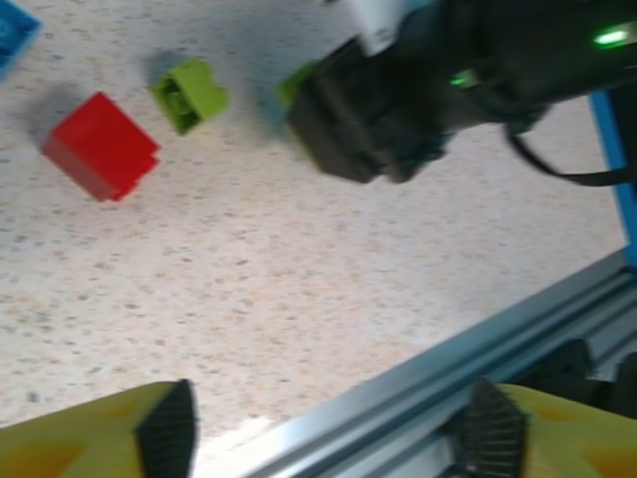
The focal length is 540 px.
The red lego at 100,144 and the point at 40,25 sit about 63 mm from each other.
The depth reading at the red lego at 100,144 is 247 mm.
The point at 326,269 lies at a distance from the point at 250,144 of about 93 mm.
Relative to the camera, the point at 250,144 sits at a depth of 330 mm.
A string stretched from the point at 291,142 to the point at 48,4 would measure 155 mm.
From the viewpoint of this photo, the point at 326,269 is 350 mm away.
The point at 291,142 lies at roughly 348 mm from the camera.
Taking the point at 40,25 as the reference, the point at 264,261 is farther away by 79 mm.
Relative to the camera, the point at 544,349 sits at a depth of 476 mm.
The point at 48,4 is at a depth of 271 mm.
